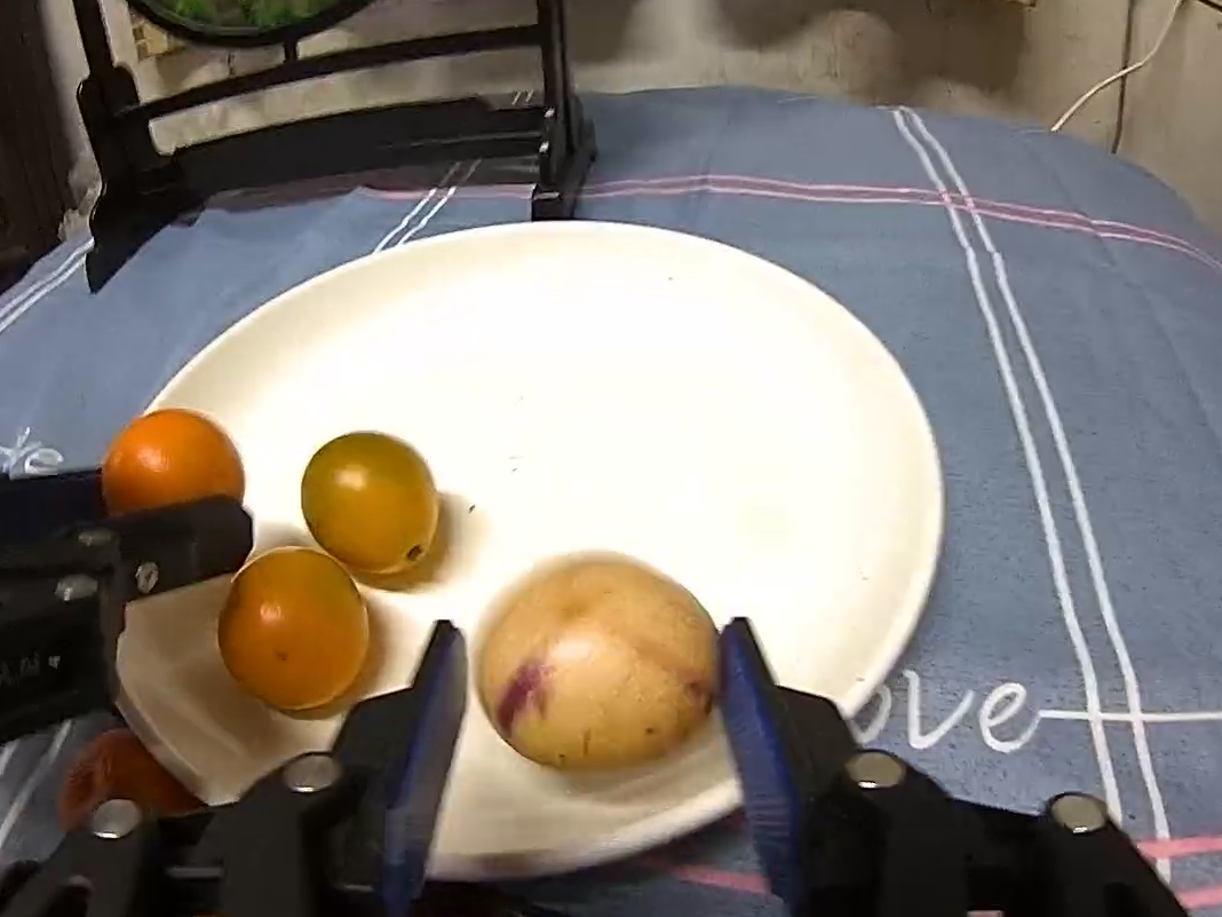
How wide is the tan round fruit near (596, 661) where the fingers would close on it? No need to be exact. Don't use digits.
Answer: Four centimetres
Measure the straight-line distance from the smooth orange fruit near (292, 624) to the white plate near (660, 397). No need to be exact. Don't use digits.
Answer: Fourteen centimetres
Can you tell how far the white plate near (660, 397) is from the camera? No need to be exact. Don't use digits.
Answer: Twenty-four centimetres
